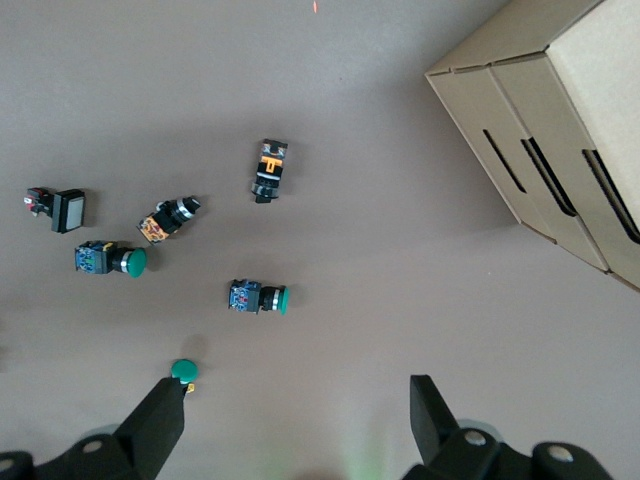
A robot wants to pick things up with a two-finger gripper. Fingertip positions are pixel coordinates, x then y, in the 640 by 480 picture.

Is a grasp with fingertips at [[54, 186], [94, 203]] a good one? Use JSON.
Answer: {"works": true}

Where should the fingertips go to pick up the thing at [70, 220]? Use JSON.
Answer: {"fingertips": [[21, 206], [92, 214]]}

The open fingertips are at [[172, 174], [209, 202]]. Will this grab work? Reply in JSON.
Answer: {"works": false, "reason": "slips"}

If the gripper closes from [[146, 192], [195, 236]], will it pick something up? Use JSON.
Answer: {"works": true}

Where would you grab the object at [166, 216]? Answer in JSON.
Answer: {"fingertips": [[154, 197], [188, 231]]}

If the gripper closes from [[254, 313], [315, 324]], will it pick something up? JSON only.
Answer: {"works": false, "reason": "slips"}

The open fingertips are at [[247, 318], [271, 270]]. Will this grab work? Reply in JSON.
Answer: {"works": true}

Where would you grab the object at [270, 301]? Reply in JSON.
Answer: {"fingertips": [[227, 288], [291, 299]]}

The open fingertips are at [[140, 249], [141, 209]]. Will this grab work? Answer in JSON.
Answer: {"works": false, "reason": "finger_hits_object"}

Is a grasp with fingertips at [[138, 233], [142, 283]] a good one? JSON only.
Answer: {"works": true}

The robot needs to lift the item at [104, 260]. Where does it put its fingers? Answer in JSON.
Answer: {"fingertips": [[113, 235], [115, 274]]}

